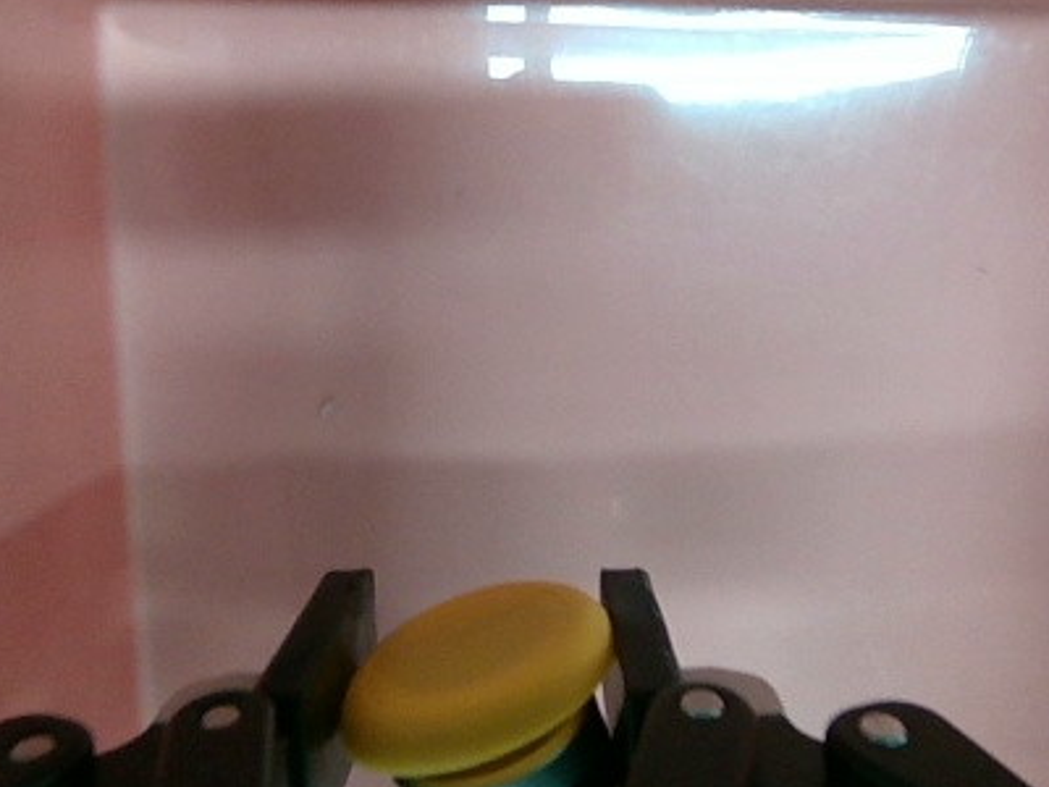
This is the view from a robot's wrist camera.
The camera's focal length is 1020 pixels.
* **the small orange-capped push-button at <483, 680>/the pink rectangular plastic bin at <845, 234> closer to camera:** small orange-capped push-button
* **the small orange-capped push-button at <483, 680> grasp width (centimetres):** 3.7
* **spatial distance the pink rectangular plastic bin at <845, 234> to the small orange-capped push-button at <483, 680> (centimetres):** 12.2
